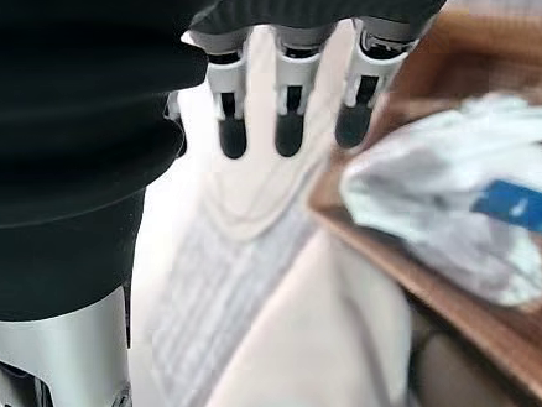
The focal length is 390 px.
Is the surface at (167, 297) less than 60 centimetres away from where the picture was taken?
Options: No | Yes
No
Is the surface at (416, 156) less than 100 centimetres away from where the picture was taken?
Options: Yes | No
Yes
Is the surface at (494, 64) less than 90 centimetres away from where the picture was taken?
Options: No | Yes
Yes
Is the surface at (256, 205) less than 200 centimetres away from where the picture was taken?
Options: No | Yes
Yes
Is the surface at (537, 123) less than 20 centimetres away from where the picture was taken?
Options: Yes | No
No
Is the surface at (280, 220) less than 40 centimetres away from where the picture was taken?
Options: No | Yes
No
